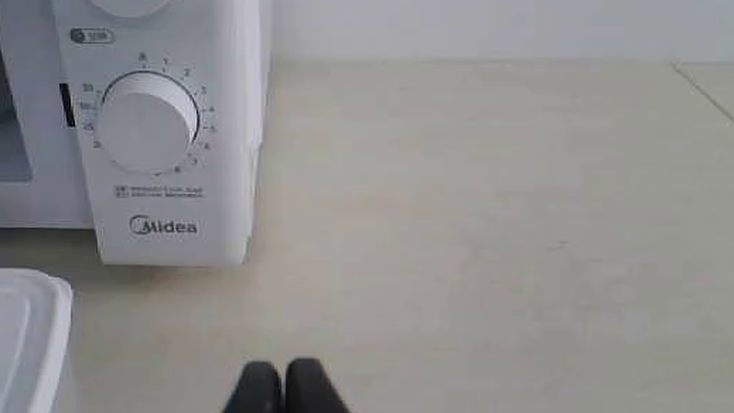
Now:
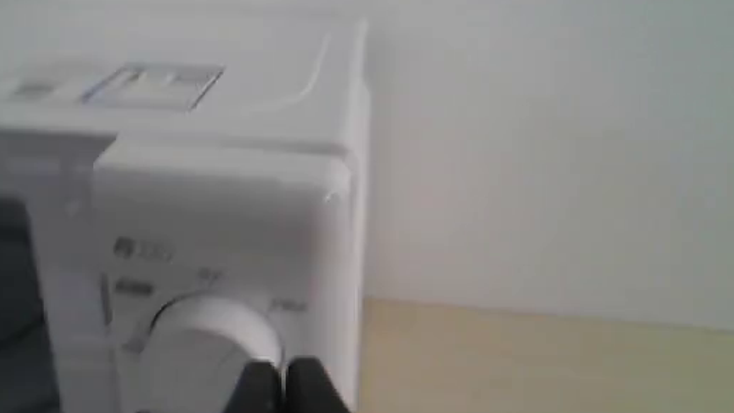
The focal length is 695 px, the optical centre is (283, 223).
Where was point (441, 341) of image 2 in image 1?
[350, 90]
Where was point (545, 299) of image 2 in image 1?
[439, 48]
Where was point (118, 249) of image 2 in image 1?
out of view
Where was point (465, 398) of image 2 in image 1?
[369, 124]
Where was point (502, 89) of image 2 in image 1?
out of view
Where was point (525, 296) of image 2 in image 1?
[422, 47]
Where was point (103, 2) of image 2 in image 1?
out of view
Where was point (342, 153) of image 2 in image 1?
out of view
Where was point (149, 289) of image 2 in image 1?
out of view
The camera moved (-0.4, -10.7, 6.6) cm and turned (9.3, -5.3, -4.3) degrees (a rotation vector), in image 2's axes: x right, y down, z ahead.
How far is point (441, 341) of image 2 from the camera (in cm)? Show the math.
Same point in image 1: (350, 90)
Lens distortion: small
Without the rotation = (350, 90) rotated by (-9.3, 5.3, 4.3) degrees = (420, 211)
Parallax in y = 211 - 341 = -130 px
Pixels from centre = 211 - 223 = -12 px
Depth = (focal length × move down - pixels from centre × move ahead) / parallax = (695 × (-10.7) - (-12) × 6.6) / (-130) = (-7436.5 - (-79.2)) / (-130) = -7357.3 / (-130) = 56.6 cm
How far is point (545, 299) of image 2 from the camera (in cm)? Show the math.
Same point in image 1: (439, 48)
Lens distortion: small
Without the rotation = (439, 48) rotated by (-9.3, 5.3, 4.3) degrees = (512, 176)
Parallax in y = 176 - 299 = -123 px
Pixels from centre = 176 - 223 = -47 px
Depth = (focal length × move down - pixels from centre × move ahead) / parallax = (695 × (-10.7) - (-47) × 6.6) / (-123) = (-7436.5 - (-310.2)) / (-123) = -7126.3 / (-123) = 57.9 cm
